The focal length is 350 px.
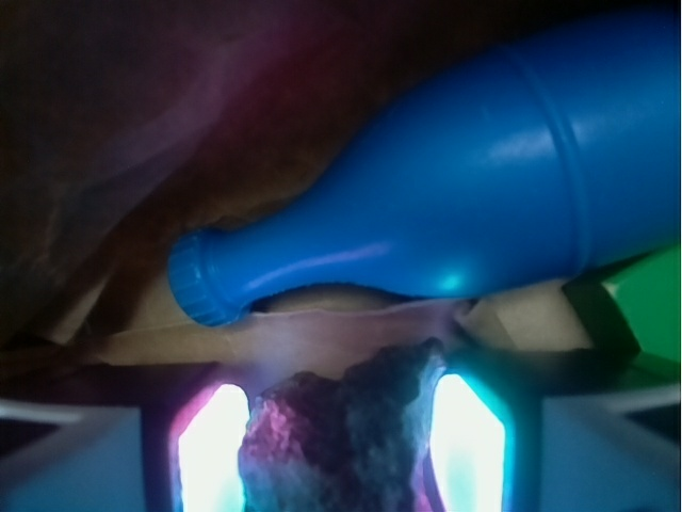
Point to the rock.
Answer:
[345,437]

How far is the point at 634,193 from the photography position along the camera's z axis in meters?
0.045

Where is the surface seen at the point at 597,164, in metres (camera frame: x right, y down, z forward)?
(0.037, -0.013, 0.045)

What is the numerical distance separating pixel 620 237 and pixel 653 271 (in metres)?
0.018

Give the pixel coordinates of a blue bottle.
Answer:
(459, 204)

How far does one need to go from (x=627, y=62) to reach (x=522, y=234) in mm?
28

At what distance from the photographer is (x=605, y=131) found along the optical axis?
0.044m

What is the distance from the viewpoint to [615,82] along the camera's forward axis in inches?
1.70

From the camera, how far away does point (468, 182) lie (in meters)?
0.049

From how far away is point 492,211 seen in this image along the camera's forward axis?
0.050m

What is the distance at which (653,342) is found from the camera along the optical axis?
0.058 meters

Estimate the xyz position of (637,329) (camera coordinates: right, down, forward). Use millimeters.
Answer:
(57, 12, 59)

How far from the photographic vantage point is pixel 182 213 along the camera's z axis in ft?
0.265

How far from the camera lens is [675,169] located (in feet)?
0.140
